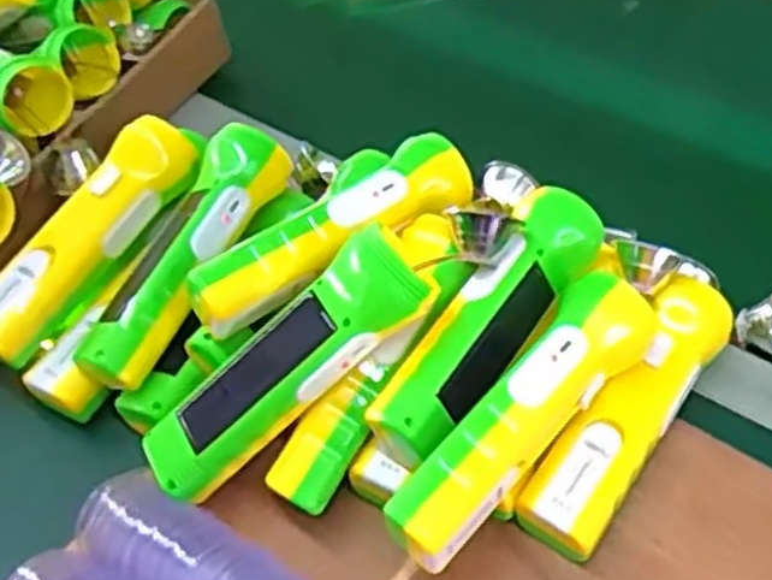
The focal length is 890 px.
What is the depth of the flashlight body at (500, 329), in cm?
46.3
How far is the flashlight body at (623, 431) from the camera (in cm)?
46.8
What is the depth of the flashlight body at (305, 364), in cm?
44.4
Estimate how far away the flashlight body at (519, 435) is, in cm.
43.0
